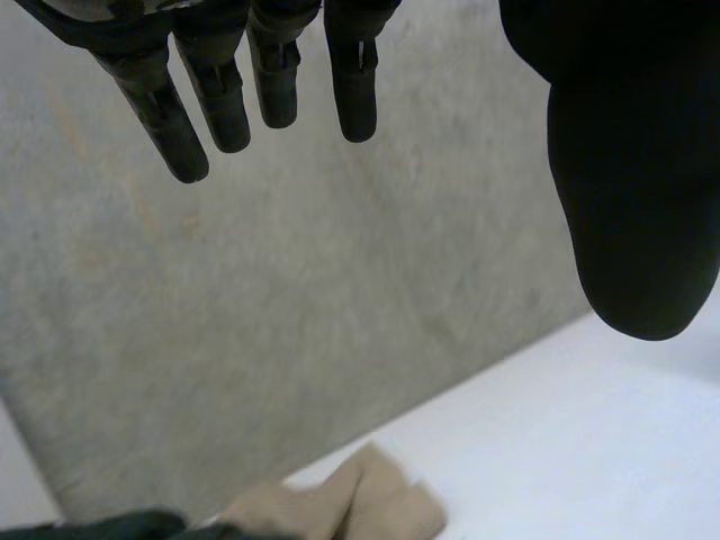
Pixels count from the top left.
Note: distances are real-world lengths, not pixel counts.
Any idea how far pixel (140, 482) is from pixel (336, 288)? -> 39.9 cm
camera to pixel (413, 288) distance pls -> 71.0 cm
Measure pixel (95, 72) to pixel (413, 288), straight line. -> 55.4 cm
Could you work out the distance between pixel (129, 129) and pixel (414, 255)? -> 45.5 cm
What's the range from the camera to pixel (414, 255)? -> 70.9 cm
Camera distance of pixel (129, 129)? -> 61.7 cm
